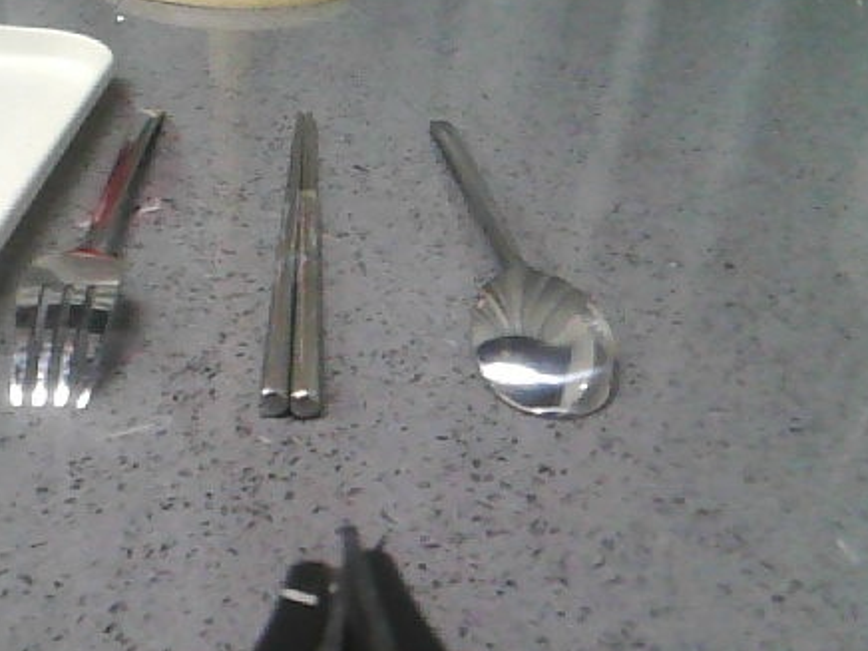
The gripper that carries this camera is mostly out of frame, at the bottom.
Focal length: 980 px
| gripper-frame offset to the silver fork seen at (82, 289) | left: 65mm; up: 3mm; forward: 136mm |
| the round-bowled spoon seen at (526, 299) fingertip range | 161mm |
